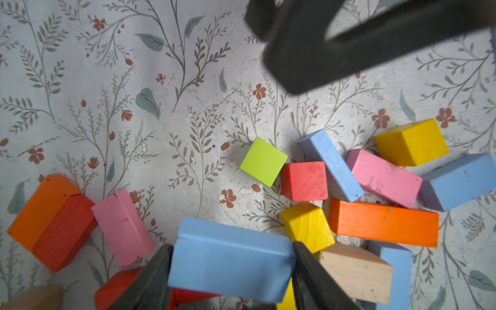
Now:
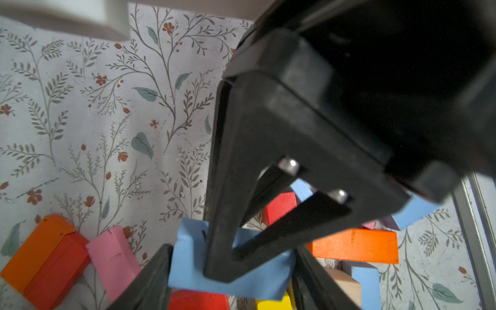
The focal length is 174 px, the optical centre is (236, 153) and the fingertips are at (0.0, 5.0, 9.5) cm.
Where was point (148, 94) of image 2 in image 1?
[154, 43]
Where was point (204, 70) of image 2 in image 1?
[219, 13]
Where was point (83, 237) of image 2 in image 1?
[88, 199]
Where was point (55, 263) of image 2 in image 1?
[61, 224]
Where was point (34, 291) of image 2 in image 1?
[42, 250]
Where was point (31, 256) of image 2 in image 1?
[35, 215]
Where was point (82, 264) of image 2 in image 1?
[89, 227]
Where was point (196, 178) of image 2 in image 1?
[208, 142]
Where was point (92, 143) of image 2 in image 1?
[93, 99]
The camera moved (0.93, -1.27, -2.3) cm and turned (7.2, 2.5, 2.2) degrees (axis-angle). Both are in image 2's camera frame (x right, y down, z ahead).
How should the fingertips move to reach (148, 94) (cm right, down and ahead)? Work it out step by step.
Same point in image 1: (154, 43)
Lens distortion: small
With the camera's turn undone = (154, 43) rotated by (-7.2, -2.5, -2.2) degrees = (147, 73)
Shift in y = 73 - 94 = -21 px
Pixels from centre = 73 - 153 = -80 px
Depth = (focal length × move down - pixels from centre × move ahead) / shift = (174 × (-1.27) - (-80) × (-2.3)) / (-21) = (-220.98 - 184) / (-21) = -404.98 / (-21) = 19.3 cm
Right of the camera ≈ -9.6 cm
Down from the camera ≈ -6.1 cm
Offset = (right, down, depth) - fingertips = (-9.6, -6.1, 19.3) - (0.0, 5.0, 9.5) = (-9.6, -11.1, 9.8) cm
Between the fingers? no
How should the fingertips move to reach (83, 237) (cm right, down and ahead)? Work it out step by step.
Same point in image 1: (88, 199)
Lens distortion: small
With the camera's turn undone = (88, 199) rotated by (-7.2, -2.5, -2.2) degrees = (70, 232)
Shift in x = 70 - 83 = -13 px
Pixels from centre = 70 - 236 = -166 px
Depth = (focal length × move right - pixels from centre × move ahead) / shift = (174 × 0.93 - (-166) × (-2.3)) / (-13) = (161.82 - 381.8) / (-13) = -219.98 / (-13) = 16.9 cm
Right of the camera ≈ -14.9 cm
Down from the camera ≈ 7.6 cm
Offset = (right, down, depth) - fingertips = (-14.9, 7.6, 16.9) - (0.0, 5.0, 9.5) = (-14.9, 2.6, 7.4) cm
Between the fingers? no
